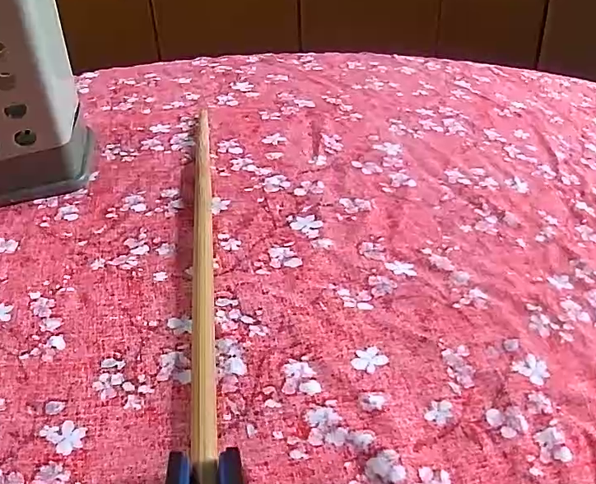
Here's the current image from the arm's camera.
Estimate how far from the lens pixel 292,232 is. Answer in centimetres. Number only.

19.0

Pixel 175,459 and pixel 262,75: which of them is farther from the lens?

pixel 262,75

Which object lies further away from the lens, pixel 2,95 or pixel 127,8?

pixel 127,8

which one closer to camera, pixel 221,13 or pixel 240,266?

pixel 240,266

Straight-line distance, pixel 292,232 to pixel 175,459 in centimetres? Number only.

10.4

